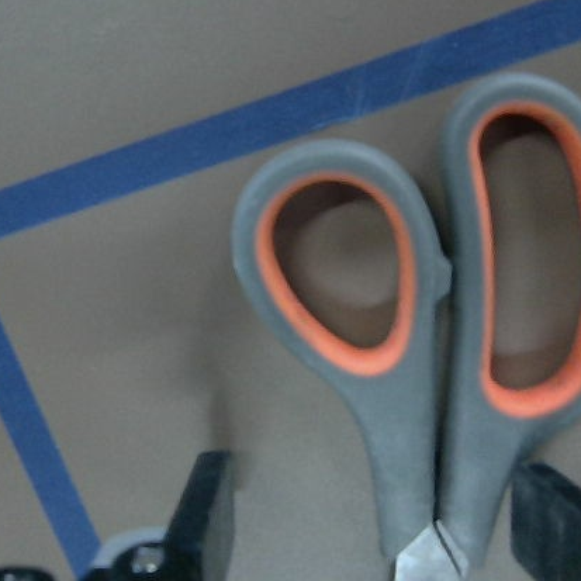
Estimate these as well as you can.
Is the separation between the handle at <495, 422> and the tool tip below 0.02 m? Format: JSON
Answer:
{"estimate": false}
